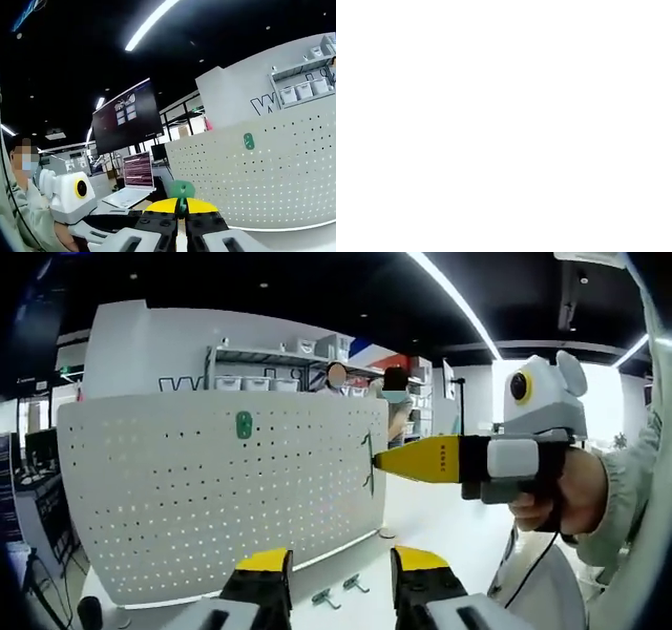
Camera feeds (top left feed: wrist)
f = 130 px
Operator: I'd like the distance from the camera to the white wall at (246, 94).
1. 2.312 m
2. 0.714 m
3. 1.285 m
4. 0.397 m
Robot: 1.
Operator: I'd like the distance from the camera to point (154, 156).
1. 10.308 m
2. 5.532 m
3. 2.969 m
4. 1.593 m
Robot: 3.
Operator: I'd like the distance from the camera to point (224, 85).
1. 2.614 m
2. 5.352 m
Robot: 1.
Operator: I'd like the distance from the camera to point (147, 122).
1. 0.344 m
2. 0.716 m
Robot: 2.
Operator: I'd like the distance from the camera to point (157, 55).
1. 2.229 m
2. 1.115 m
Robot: 1.
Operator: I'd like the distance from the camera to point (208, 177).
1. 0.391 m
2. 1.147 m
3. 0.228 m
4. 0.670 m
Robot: 1.
